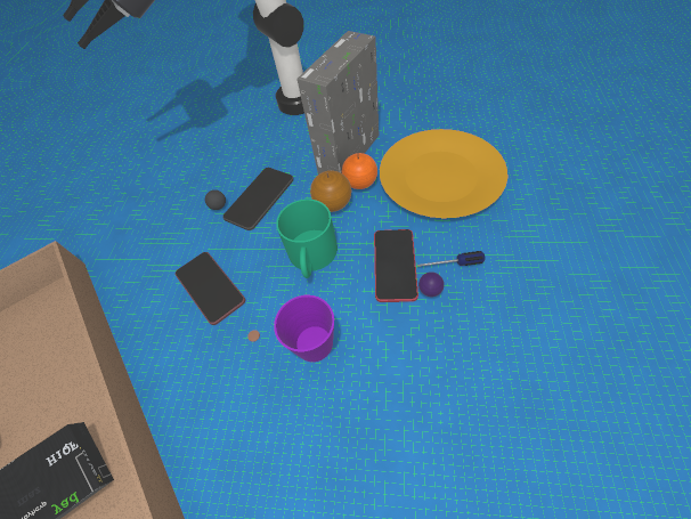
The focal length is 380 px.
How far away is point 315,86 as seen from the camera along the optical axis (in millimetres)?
603

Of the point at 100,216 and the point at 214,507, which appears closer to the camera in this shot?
the point at 214,507

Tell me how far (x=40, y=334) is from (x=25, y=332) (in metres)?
0.031

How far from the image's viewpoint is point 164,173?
84.0cm

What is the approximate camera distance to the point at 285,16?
0.737m

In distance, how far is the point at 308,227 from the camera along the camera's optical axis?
2.281 feet

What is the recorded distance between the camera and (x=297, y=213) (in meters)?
0.657

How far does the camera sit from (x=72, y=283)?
610mm

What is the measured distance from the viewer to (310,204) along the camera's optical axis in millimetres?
643

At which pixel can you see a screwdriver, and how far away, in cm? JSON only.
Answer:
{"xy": [464, 259], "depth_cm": 61.7}

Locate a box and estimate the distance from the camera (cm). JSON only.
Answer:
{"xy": [341, 100], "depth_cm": 64.7}

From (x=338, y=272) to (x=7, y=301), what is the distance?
59.5cm

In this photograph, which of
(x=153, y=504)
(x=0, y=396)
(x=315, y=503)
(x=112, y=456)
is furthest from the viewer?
(x=0, y=396)

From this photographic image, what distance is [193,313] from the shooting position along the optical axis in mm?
636

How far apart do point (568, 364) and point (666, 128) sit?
578 millimetres

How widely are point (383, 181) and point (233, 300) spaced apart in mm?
358

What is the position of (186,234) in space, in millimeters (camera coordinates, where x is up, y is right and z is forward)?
(49, -312, 735)

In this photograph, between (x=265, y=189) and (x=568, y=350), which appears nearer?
(x=568, y=350)

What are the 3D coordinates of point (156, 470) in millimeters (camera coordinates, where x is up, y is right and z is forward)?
(-273, -245, 484)

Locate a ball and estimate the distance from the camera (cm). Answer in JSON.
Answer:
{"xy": [431, 284], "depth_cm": 57.8}

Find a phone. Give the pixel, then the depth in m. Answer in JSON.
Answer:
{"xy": [210, 288], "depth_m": 0.651}
